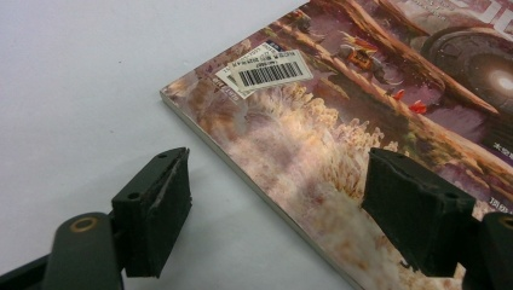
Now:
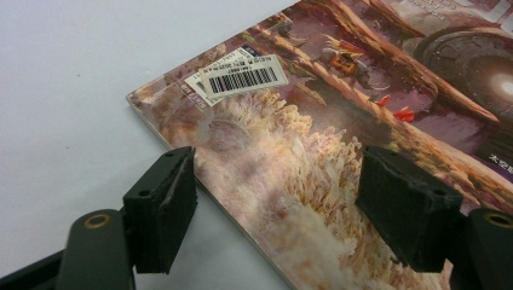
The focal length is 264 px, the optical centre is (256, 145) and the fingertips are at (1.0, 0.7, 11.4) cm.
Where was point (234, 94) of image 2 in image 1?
[264, 87]
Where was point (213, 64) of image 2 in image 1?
[241, 58]
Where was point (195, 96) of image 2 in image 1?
[227, 89]
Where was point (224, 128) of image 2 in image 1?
[259, 120]
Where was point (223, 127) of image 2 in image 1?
[258, 119]
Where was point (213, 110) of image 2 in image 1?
[247, 103]
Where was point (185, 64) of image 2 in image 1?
[214, 59]
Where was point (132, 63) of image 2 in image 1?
[170, 54]
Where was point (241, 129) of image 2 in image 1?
[275, 121]
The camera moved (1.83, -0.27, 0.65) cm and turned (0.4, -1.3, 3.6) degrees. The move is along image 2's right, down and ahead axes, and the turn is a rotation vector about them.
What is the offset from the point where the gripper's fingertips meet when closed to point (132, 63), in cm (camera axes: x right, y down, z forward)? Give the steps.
Same point in image 1: (170, 54)
Lens distortion: small
Without the rotation = (170, 54) rotated by (-0.4, 1.3, -3.6) degrees = (171, 62)
Disparity in x = 171 - 132 = 39 px
Pixels from centre = 171 - 256 = -85 px
Depth = (focal length * move right - pixels from centre * move ahead) / disparity = (264 * 1.83 - (-85) * 0.65) / 39 = (483.12 - (-55.25)) / 39 = 538.37 / 39 = 13.8 cm
Right of the camera = (x - centre x) * depth / focal length = (132 - 256) * 13.8 / 264 = -6.5 cm
Down from the camera = (y - centre y) * depth / focal length = (63 - 145) * 13.8 / 264 = -4.3 cm
Offset = (right, down, depth) - fingertips = (-6.5, -4.3, 13.8) - (1.0, 0.7, 11.4) = (-7.5, -5.0, 2.4) cm
Between the fingers? no
